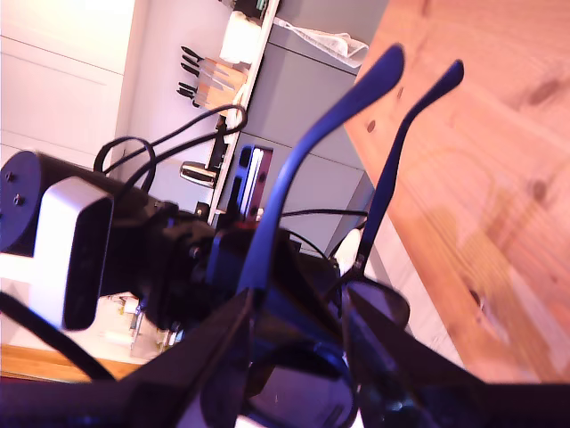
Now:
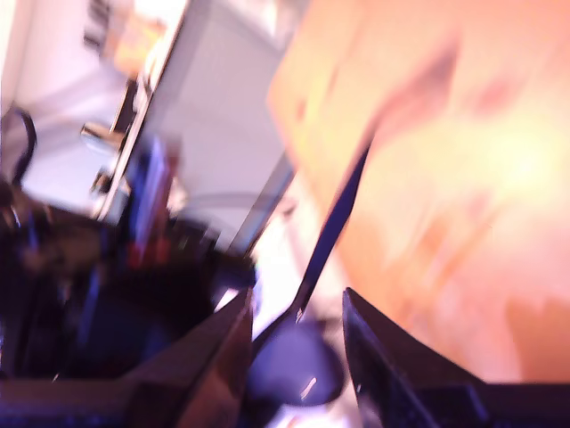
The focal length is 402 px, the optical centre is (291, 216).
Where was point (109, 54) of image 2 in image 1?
[202, 101]
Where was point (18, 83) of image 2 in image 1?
[128, 135]
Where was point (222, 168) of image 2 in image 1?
[306, 193]
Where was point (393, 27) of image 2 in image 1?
[452, 31]
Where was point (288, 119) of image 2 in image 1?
[360, 133]
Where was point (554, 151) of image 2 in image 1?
out of view
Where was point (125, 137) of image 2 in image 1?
[218, 173]
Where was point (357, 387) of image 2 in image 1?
on the gripper
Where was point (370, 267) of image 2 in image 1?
[443, 258]
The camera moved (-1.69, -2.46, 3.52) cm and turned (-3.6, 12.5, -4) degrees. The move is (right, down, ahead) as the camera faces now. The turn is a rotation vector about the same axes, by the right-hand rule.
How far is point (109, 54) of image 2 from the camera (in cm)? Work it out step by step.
Same point in image 1: (202, 101)
Lens distortion: small
Corrected for the turn = (202, 101) rotated by (3.6, -12.5, 4) degrees = (111, 53)
Parallax in x = 111 − 109 = 2 px, too small to triangulate
Estimated depth ≈ 207.0 cm
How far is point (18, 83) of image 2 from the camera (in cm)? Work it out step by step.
Same point in image 1: (128, 135)
Lens distortion: small
Corrected for the turn = (128, 135) rotated by (3.6, -12.5, 4) degrees = (18, 80)
Parallax in y = 80 − 83 = -3 px, too small to triangulate
Estimated depth ≈ 207.7 cm
